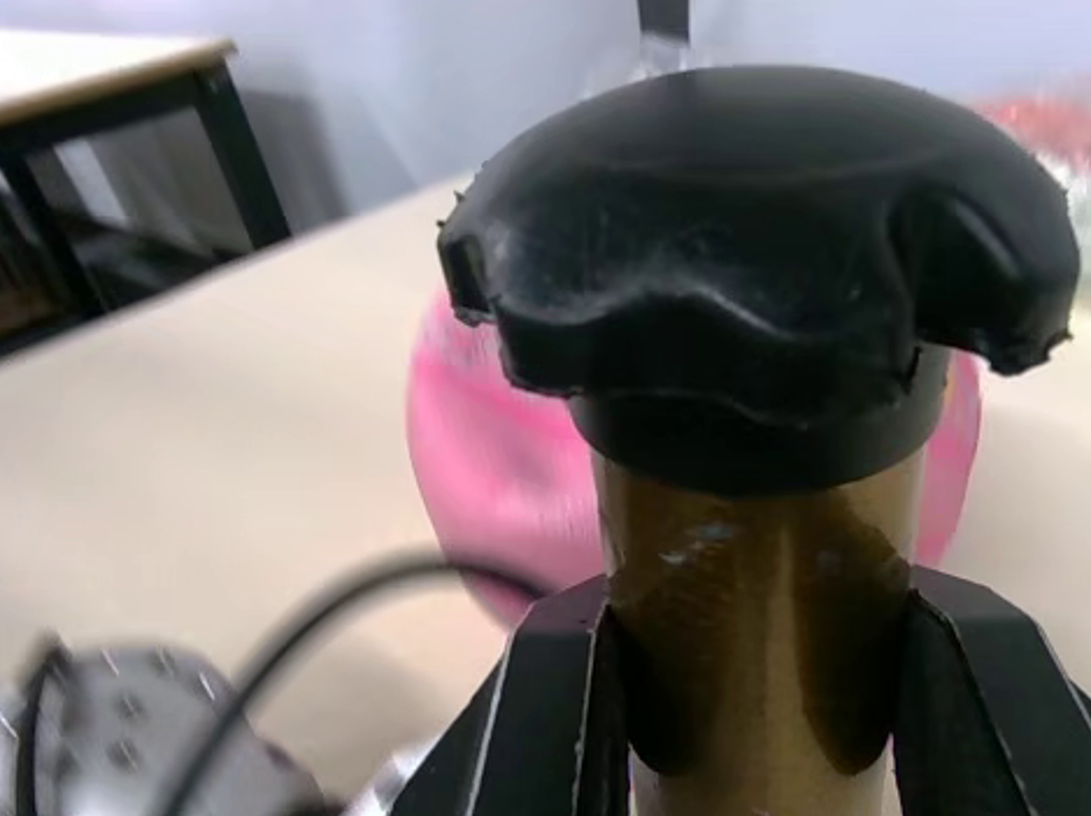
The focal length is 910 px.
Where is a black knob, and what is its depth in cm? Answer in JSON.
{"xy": [738, 259], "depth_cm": 5.8}
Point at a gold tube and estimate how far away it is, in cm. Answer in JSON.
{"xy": [759, 607], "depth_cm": 7.5}
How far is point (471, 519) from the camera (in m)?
0.24
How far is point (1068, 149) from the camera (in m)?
0.48
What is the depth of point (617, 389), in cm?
6.2
